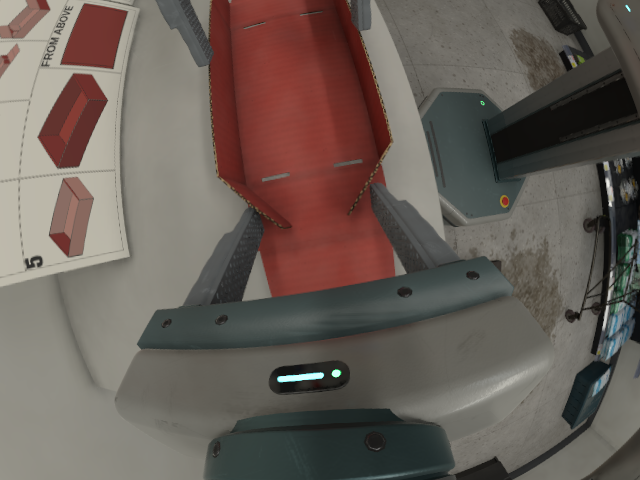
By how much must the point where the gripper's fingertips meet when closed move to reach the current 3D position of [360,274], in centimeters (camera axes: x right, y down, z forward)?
(4.3, 6.0, 3.1)

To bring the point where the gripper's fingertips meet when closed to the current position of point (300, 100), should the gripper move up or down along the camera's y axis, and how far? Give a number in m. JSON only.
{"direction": "up", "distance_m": 0.113}

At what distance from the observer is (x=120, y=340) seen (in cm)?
26.3

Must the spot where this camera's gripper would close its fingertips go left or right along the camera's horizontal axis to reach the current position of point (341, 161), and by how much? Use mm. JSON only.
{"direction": "right", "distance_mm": 24}

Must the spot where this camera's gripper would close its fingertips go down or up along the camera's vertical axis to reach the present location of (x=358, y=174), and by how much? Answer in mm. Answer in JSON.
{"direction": "up", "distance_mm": 35}

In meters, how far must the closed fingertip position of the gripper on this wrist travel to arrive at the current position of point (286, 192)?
0.043

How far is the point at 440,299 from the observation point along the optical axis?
6.6 cm

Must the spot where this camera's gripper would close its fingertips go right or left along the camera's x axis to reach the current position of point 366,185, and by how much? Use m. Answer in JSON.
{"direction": "right", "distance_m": 0.037}

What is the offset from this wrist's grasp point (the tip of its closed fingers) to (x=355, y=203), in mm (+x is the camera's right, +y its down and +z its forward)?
(30, 0, -21)

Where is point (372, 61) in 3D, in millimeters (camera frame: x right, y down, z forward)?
(57, -192, 220)

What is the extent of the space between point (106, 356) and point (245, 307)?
40.2cm

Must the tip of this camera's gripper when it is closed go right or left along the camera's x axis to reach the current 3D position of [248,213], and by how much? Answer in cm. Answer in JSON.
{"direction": "left", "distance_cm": 5.1}

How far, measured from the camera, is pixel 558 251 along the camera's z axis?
1.033 metres

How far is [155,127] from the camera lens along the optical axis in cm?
23.7

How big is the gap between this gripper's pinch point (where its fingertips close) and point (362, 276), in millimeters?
82

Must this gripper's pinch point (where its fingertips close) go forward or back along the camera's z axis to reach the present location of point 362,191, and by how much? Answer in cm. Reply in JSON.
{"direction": "back", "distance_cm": 2.7}

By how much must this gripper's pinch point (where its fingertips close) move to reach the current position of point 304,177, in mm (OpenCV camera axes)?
(-11, -32, 26)

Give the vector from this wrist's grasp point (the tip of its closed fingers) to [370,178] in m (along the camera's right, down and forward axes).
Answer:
(0.040, -0.017, -0.032)

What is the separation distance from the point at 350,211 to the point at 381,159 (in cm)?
4.6
